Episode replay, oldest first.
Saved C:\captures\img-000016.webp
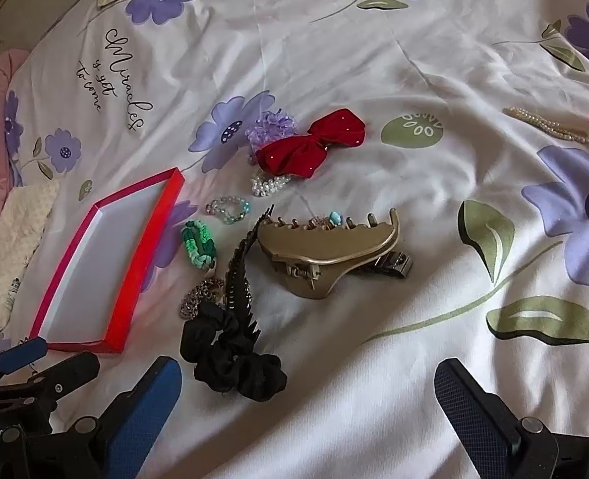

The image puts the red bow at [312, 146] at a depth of 33.0 centimeters.
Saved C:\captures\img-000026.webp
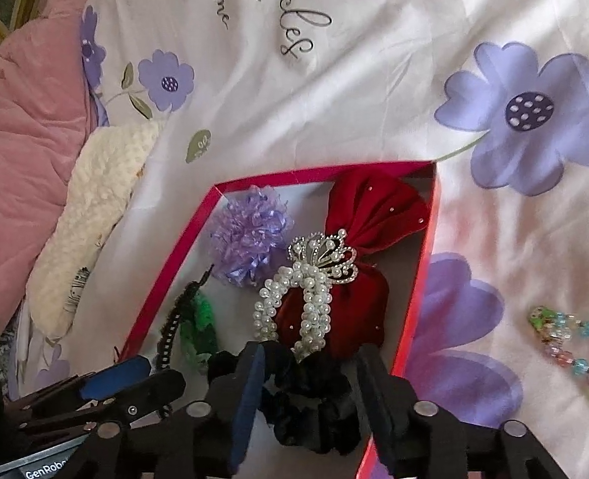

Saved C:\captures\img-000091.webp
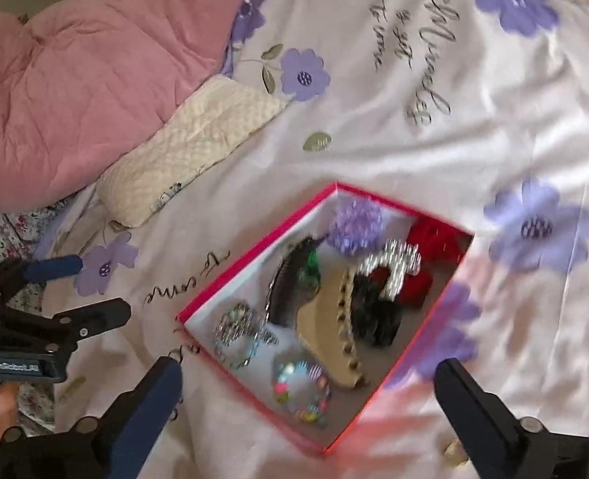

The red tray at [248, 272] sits 37.2 centimeters from the camera.
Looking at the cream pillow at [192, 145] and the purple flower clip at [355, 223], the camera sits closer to the purple flower clip.
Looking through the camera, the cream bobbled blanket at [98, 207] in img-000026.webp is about 47.3 centimeters away.
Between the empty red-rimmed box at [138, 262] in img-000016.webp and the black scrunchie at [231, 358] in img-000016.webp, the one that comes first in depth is the black scrunchie.
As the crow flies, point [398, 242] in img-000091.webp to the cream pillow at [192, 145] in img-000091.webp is 46.8 centimeters.
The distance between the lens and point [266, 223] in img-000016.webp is 26.3 centimeters.
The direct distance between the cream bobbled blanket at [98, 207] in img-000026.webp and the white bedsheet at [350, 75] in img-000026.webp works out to 45.8 centimeters.
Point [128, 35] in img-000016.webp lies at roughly 47.3 centimeters from the camera.
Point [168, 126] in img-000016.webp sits 54.2 centimeters from the camera.
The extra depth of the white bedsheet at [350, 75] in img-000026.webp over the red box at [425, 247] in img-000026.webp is 12.9 centimeters.
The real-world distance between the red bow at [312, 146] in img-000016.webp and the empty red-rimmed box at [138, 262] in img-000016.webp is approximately 23.7 centimeters.
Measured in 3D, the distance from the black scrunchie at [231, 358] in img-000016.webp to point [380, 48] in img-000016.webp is 51.6 centimeters.
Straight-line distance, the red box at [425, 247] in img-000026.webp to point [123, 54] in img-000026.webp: 62.1 centimeters.
